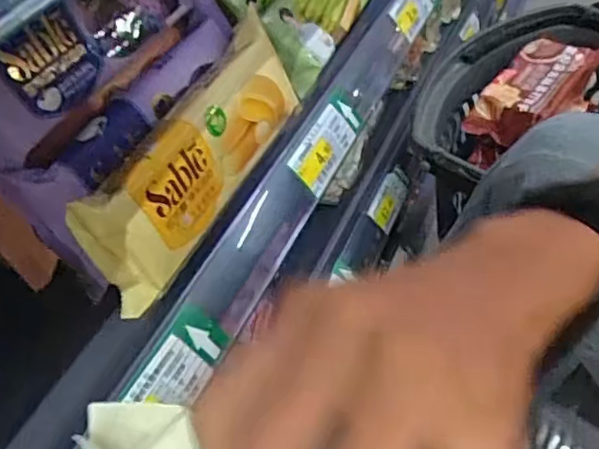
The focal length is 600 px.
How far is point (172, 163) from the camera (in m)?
0.341
